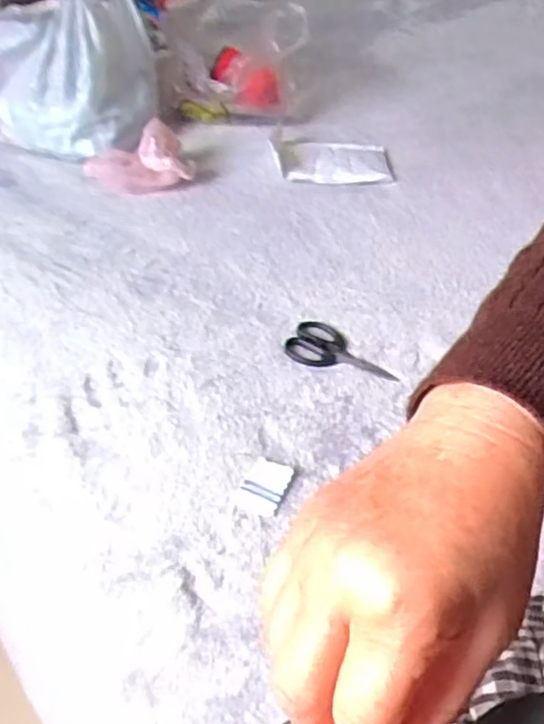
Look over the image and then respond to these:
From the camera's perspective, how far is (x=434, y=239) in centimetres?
81.5

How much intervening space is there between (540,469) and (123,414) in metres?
0.433

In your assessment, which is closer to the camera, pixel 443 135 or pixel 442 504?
pixel 442 504

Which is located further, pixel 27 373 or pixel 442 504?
pixel 27 373

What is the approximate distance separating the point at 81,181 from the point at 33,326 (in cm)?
31.5

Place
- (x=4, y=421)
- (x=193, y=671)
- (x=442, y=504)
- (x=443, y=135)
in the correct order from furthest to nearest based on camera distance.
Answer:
(x=443, y=135) > (x=4, y=421) > (x=193, y=671) > (x=442, y=504)

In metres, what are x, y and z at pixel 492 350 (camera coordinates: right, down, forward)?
(0.085, -0.004, 0.255)

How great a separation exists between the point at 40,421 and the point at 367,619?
455 mm

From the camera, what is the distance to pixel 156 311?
27.92 inches

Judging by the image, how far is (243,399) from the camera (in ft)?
2.044

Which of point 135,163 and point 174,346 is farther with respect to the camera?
point 135,163

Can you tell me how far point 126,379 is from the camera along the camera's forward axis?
0.632 metres

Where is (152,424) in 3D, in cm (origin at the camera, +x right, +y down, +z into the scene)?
(-10.6, 5.5, 58.9)

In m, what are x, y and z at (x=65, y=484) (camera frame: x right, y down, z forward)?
(-0.168, 0.100, 0.543)

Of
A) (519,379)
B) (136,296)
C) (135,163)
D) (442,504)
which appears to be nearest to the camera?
(442,504)

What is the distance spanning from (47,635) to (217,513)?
5.86 inches

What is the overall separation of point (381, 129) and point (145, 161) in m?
0.380

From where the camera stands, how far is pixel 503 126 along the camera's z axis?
3.395 ft

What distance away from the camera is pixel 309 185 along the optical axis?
2.988ft

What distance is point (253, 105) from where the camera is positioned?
1.024 meters

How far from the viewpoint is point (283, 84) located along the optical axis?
1.050m

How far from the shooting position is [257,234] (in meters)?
0.838

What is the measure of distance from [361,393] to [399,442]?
39.5 centimetres
